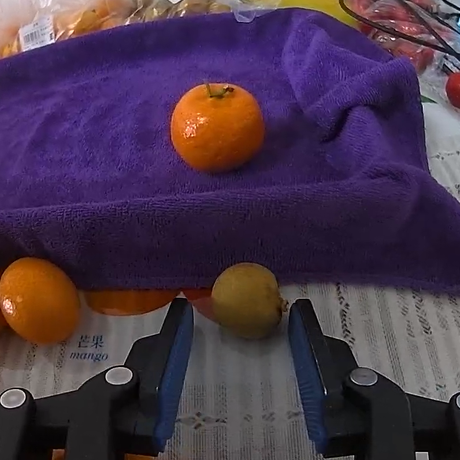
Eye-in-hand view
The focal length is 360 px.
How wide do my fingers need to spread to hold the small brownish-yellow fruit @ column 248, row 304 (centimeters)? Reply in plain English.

The small brownish-yellow fruit @ column 248, row 304 is approximately 2.5 cm in width.

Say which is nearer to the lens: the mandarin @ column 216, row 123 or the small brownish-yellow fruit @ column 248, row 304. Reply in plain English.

The nearer to the camera, of the mandarin @ column 216, row 123 and the small brownish-yellow fruit @ column 248, row 304, is the small brownish-yellow fruit.

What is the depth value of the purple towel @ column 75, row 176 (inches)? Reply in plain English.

From the lens, the purple towel @ column 75, row 176 is about 7.1 in away.

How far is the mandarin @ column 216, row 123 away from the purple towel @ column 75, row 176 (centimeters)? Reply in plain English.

Straight-line distance, the mandarin @ column 216, row 123 to the purple towel @ column 75, row 176: 8.8 cm.

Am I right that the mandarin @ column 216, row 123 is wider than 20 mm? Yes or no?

yes

